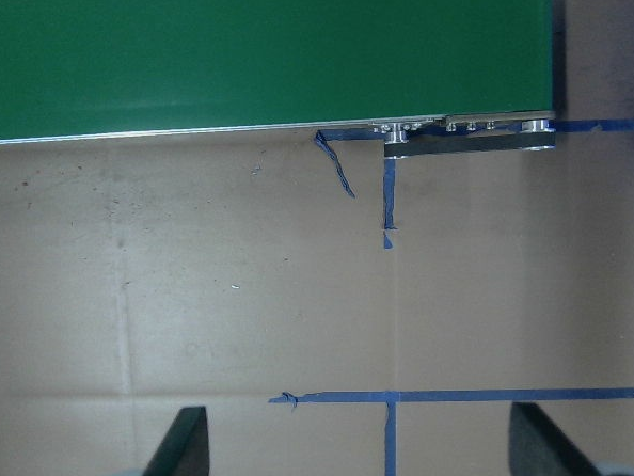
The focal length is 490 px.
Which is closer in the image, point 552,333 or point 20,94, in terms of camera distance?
point 20,94

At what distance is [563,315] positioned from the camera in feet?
1.46

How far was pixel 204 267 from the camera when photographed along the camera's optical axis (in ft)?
1.49

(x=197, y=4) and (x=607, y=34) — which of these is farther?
(x=607, y=34)

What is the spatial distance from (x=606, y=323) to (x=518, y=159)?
0.17 m

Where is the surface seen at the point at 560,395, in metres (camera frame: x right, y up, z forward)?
(0.225, -0.145, 0.452)

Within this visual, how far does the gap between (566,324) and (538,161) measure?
0.492 ft

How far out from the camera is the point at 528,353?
449 millimetres

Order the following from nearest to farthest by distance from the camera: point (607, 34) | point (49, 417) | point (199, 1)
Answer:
point (199, 1)
point (607, 34)
point (49, 417)

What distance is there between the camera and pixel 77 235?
45.7 cm

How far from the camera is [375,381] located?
0.46 metres

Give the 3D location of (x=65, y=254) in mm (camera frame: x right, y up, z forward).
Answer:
(-233, -15, 460)

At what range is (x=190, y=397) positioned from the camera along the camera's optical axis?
1.542 ft

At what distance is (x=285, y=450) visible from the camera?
1.546 ft

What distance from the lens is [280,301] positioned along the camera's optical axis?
17.92 inches

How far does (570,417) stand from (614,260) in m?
0.15

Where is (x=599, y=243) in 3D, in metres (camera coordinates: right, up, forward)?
(0.251, -0.005, 0.434)

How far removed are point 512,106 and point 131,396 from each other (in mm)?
419

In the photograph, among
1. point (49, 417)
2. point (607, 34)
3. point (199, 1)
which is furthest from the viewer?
point (49, 417)

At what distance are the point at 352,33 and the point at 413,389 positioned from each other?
31.3 centimetres

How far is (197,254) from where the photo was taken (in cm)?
45.4

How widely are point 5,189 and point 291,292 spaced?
0.917 feet
